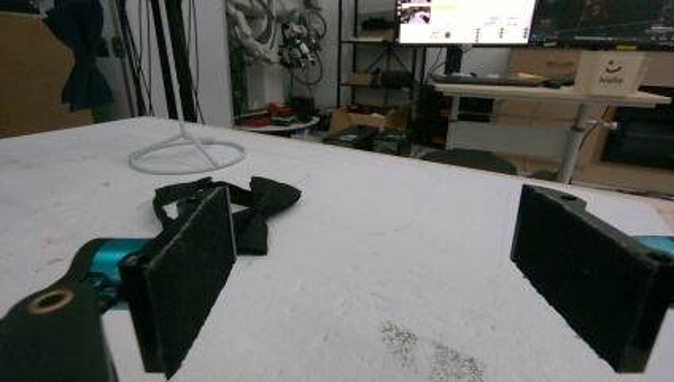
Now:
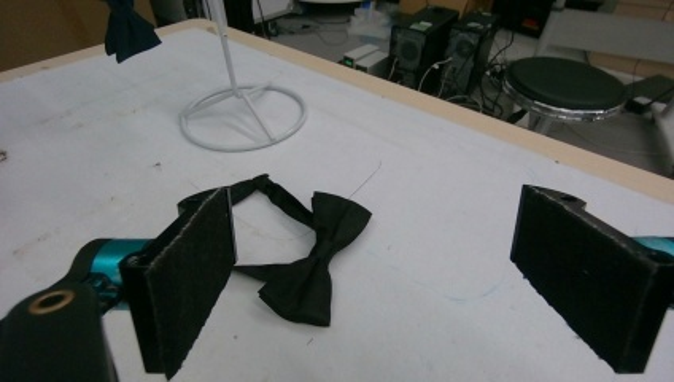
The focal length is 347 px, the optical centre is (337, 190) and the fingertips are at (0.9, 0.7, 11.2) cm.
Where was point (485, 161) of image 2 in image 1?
[394, 169]
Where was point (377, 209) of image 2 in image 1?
[307, 195]
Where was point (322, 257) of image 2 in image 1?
[259, 209]
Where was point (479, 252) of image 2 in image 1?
[392, 210]
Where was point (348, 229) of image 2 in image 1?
[281, 198]
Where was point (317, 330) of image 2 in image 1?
[256, 257]
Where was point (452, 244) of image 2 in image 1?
[370, 208]
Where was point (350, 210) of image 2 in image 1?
[282, 188]
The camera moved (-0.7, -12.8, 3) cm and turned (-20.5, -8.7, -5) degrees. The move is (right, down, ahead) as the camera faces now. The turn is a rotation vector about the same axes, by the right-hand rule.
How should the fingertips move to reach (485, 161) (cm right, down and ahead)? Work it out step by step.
Match in image 1: (394, 169)
Lens distortion: small
Corrected for the turn = (394, 169) rotated by (20.5, 8.7, 5) degrees = (466, 41)
Disparity in y = 41 - 161 = -120 px
Pixels from centre = 41 - 190 = -149 px
Depth = (focal length * move down - pixels from centre * move ahead) / disparity = (347 * (-12.8) - (-149) * 3) / (-120) = (-4441.6 - (-447)) / (-120) = -3994.6 / (-120) = 33.3 cm
Right of the camera: about 14.3 cm
Down from the camera: about -2.7 cm
From the fingertips = (right, down, depth) - fingertips = (14.3, -2.7, 33.3) - (0.9, 0.7, 11.2) = (13.4, -3.4, 22.1) cm
Would the fingertips close on that exact spot? no
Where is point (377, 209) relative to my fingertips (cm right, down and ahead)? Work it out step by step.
Match in image 1: (307, 195)
Lens distortion: small
Corrected for the turn = (307, 195) rotated by (20.5, 8.7, 5) degrees = (365, 65)
Disparity in y = 65 - 209 = -144 px
Pixels from centre = 65 - 190 = -125 px
Depth = (focal length * move down - pixels from centre * move ahead) / disparity = (347 * (-12.8) - (-125) * 3) / (-144) = (-4441.6 - (-375)) / (-144) = -4066.6 / (-144) = 28.2 cm
Right of the camera = (x - centre x) * depth / focal length = (377 - 337) * 28.2 / 347 = 3.3 cm
Down from the camera = (y - centre y) * depth / focal length = (209 - 190) * 28.2 / 347 = 1.5 cm
From the fingertips = (right, down, depth) - fingertips = (3.3, 1.5, 28.2) - (0.9, 0.7, 11.2) = (2.4, 0.8, 17.0) cm
Would the fingertips close on that exact spot? no
